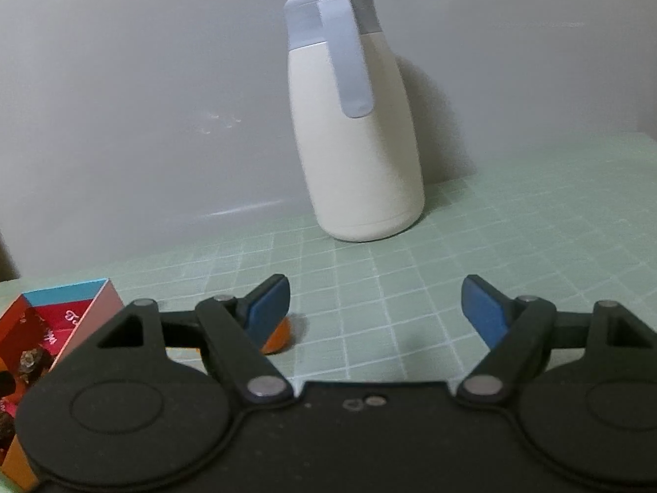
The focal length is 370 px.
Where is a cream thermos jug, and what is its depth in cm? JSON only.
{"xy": [356, 134], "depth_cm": 34.2}
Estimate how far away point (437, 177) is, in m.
0.513
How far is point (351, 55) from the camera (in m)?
0.281
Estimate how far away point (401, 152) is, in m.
0.368
